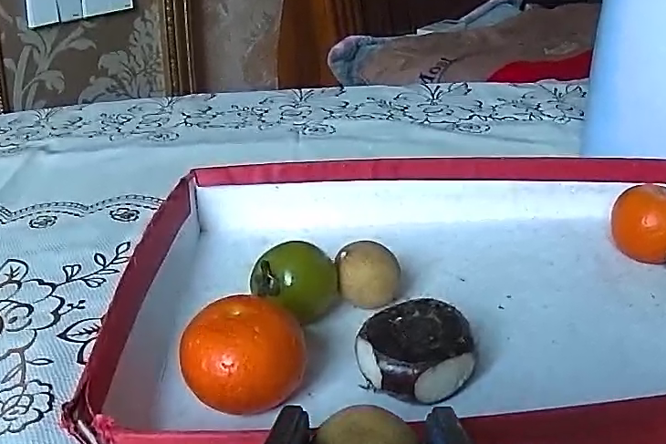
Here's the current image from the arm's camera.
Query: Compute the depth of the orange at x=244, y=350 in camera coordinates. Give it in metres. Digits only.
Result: 0.217
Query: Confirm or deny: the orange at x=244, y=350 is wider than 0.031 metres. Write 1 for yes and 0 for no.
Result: 1
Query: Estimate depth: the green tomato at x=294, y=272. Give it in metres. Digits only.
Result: 0.268
